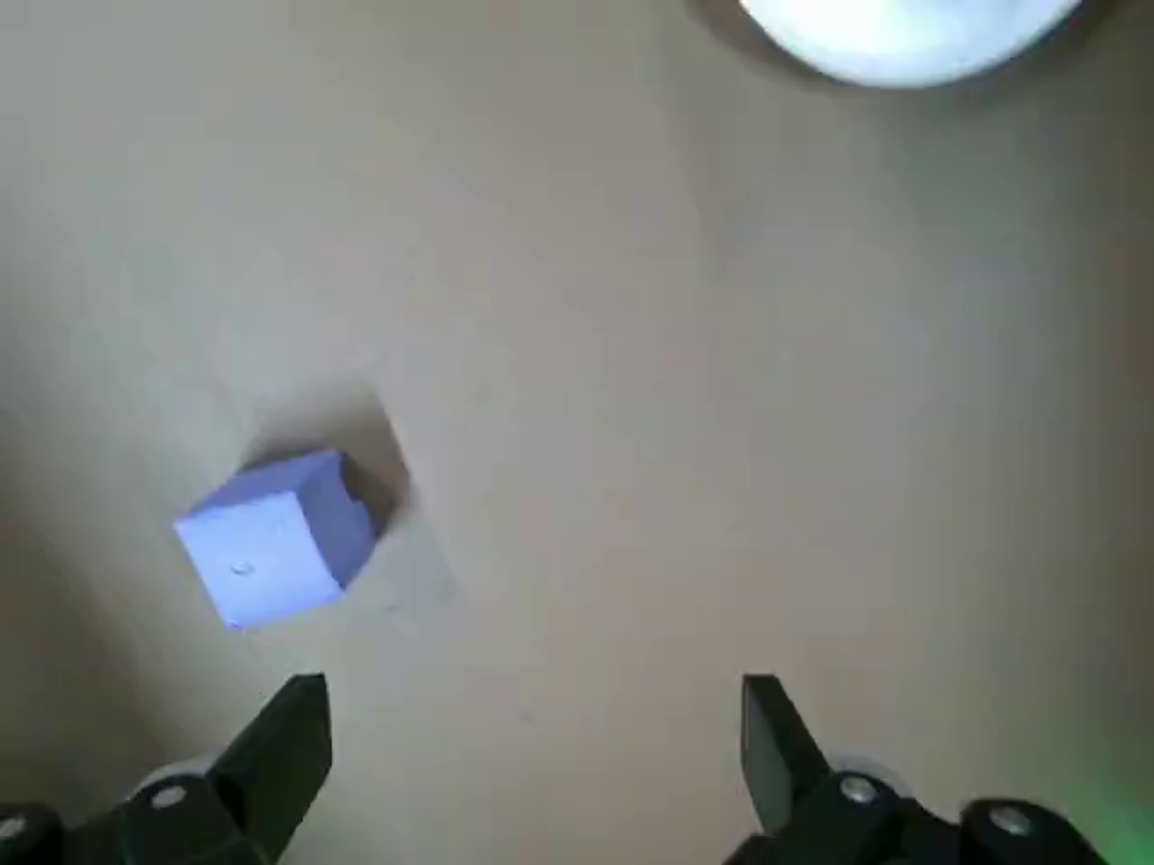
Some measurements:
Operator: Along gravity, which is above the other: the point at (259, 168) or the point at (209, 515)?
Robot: The point at (209, 515) is higher.
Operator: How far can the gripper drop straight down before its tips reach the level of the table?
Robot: The drop is 21.1cm.
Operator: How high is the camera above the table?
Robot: It's 34.2cm up.
